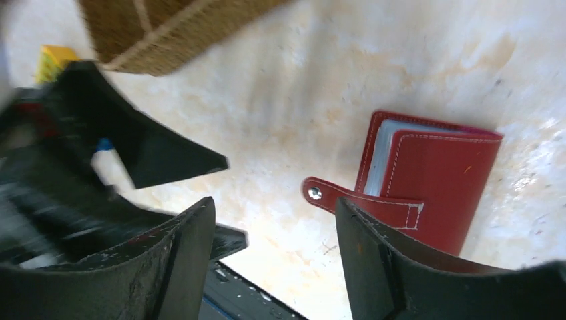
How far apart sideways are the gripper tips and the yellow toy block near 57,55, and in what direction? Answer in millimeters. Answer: About 289 mm left.
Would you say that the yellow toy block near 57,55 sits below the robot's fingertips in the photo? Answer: No.
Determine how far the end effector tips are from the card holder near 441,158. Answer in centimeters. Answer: 10.2 cm, roughly.
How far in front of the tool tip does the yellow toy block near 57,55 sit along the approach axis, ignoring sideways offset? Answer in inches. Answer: 10.5 in along the approach axis.
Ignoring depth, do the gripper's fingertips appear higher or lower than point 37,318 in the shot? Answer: In the shot, the gripper's fingertips appear higher than point 37,318.
